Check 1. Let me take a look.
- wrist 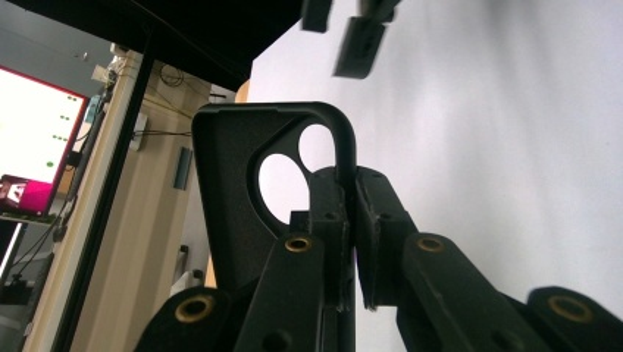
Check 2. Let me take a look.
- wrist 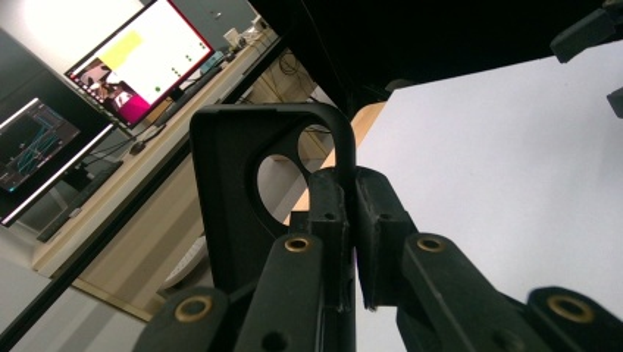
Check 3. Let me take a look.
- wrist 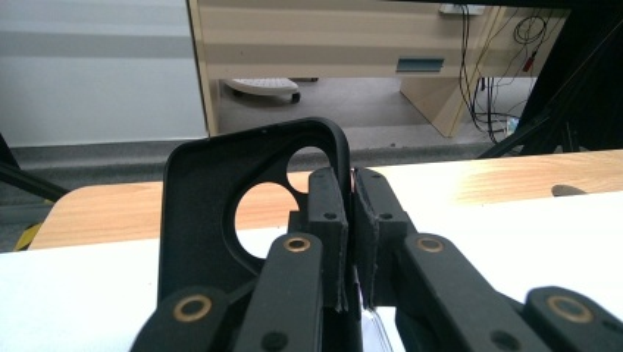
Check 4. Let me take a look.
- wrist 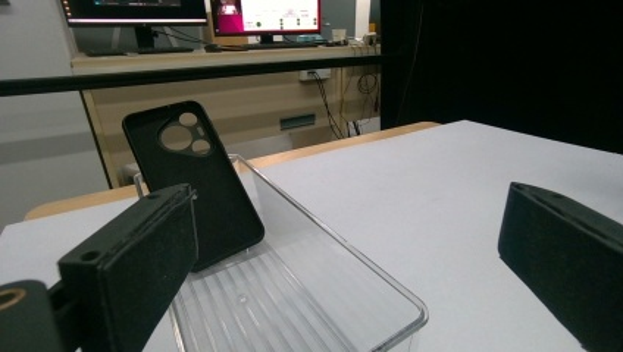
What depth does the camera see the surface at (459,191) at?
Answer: That's 40.7 cm.
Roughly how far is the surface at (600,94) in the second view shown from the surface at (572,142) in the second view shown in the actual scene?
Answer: Roughly 7.4 cm in a straight line.
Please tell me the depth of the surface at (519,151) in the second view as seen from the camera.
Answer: It's about 36.6 cm away.
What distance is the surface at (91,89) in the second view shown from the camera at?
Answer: The surface at (91,89) in the second view shown sits about 147.5 cm away.
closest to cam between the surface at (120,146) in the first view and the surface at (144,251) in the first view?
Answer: The surface at (120,146) in the first view sits closer.
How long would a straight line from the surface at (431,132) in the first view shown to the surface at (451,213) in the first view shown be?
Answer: My estimate is 7.4 cm.
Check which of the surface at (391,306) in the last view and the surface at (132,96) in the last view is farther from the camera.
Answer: The surface at (132,96) in the last view is further away.
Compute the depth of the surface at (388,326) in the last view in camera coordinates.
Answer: That's 16.9 cm.
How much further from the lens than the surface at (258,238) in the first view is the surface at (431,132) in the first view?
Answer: The surface at (431,132) in the first view is 12.0 cm farther back.
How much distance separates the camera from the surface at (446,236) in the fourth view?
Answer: Its depth is about 32.0 cm.
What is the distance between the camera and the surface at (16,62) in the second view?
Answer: Estimated at 170.0 cm.
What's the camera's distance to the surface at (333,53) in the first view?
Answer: Approximately 41.6 cm.
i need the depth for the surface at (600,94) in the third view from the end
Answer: Depth: 35.1 cm.
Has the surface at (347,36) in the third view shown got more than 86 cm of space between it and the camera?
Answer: Yes.
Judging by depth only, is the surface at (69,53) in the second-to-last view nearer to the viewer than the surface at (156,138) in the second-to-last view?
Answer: Yes.
